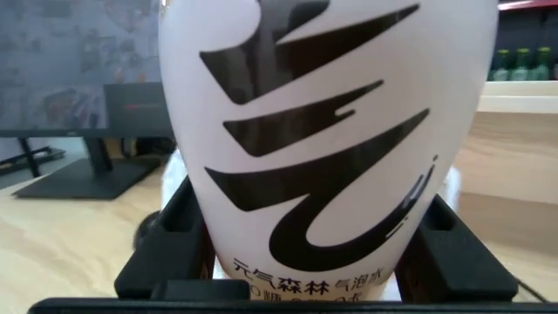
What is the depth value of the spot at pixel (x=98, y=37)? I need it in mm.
About 553 mm

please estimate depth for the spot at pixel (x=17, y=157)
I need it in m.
About 0.872 m

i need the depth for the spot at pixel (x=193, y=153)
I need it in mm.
About 65 mm

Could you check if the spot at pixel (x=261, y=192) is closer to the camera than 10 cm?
Yes

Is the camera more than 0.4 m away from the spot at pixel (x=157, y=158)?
Yes

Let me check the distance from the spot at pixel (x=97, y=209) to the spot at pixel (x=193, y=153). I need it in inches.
About 22.5 in

